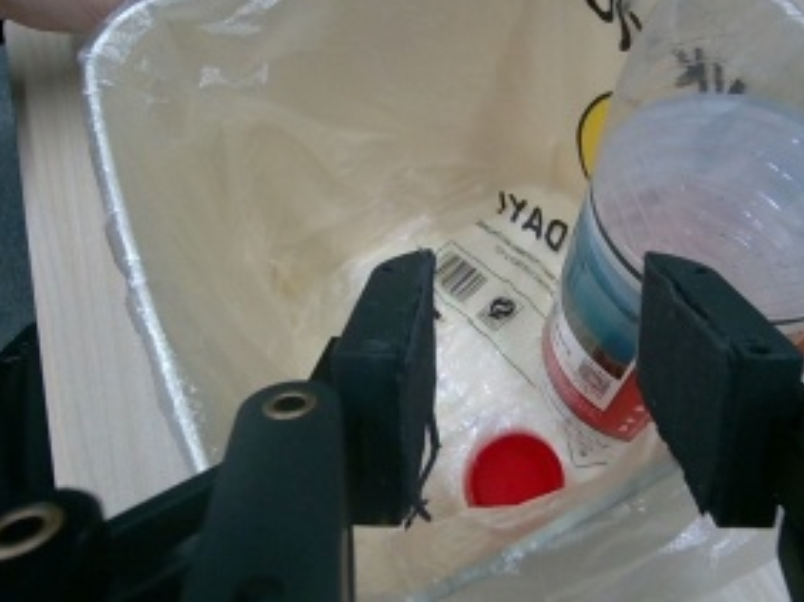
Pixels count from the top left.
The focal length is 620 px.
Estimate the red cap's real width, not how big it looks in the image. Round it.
0.03 m.
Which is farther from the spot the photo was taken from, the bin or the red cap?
The red cap.
